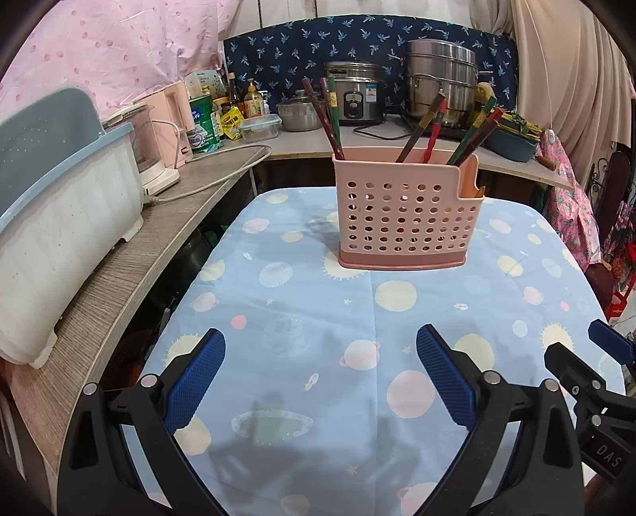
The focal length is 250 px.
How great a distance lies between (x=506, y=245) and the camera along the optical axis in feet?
1.071

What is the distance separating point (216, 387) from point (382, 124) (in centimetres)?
100.6

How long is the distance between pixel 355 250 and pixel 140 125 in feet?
1.970

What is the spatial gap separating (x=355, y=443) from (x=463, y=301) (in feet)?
0.670

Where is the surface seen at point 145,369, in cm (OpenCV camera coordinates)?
(-21.6, 13.9, 22.4)

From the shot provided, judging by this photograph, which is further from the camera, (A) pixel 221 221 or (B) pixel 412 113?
(B) pixel 412 113

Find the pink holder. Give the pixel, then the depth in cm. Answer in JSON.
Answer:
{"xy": [405, 216], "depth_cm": 26.5}

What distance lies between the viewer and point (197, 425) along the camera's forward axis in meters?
0.178

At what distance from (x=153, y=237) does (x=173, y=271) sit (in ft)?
0.706

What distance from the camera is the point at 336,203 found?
0.457m

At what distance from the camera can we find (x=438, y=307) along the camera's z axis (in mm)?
260

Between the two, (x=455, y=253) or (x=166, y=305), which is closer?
(x=455, y=253)

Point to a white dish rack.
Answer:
[59, 222]

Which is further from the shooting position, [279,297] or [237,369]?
[279,297]

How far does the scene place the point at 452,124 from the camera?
67.5 cm

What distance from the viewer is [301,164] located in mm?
751

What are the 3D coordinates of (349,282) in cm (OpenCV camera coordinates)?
(3.9, 3.1, 30.5)

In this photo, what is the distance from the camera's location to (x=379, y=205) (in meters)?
0.262

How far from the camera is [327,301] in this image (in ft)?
0.943
